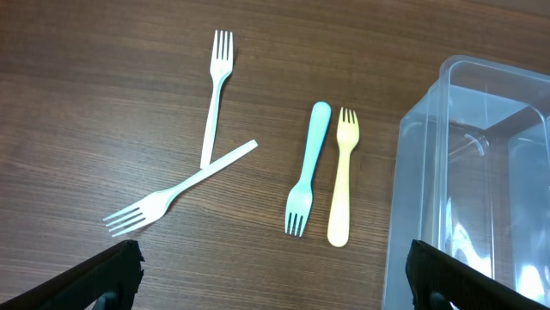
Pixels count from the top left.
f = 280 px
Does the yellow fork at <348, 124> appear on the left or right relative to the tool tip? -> Right, judging by the image.
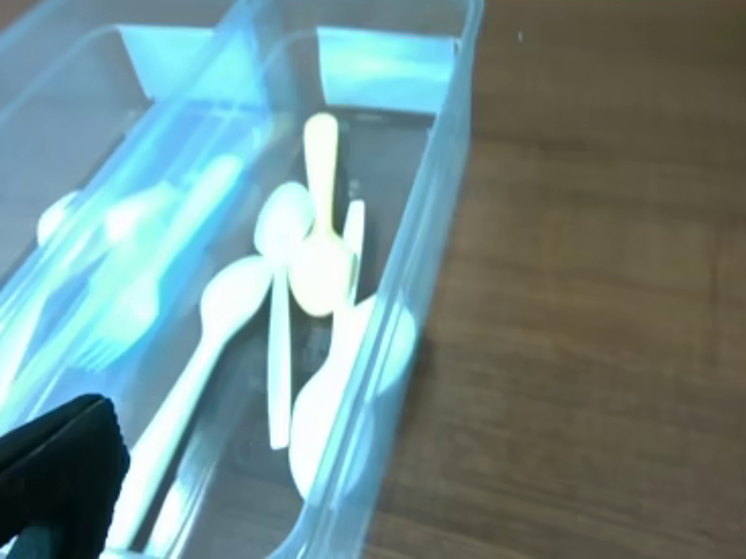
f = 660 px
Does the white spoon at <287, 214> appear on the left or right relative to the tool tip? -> Left, judging by the image.
